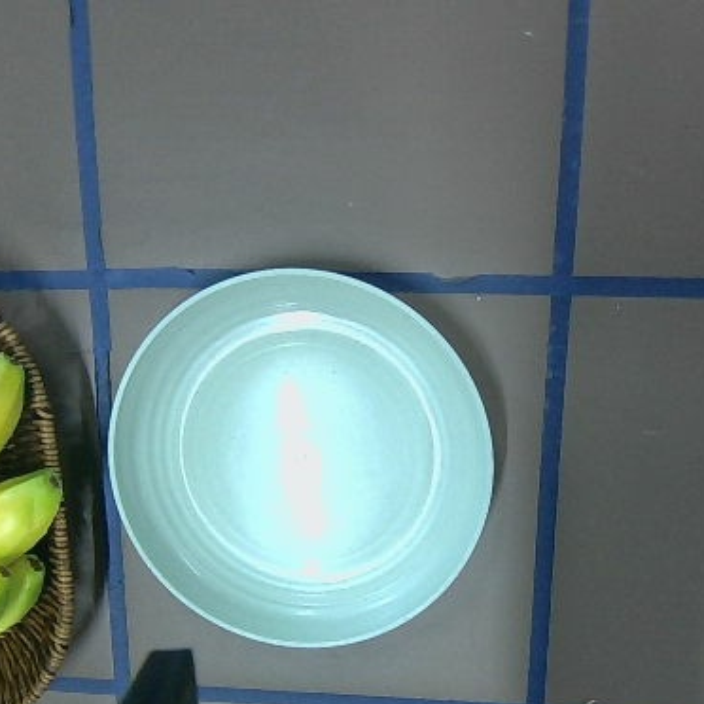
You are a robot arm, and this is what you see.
[request] Edge to edge, how wide is the plate @ (299, 440)? Round it. Don't use digits.
[reply] Twenty centimetres.
[request] Compute the depth of the plate @ (299, 440) in camera coordinates. Round it. Don't use digits.
[reply] Forty-six centimetres.
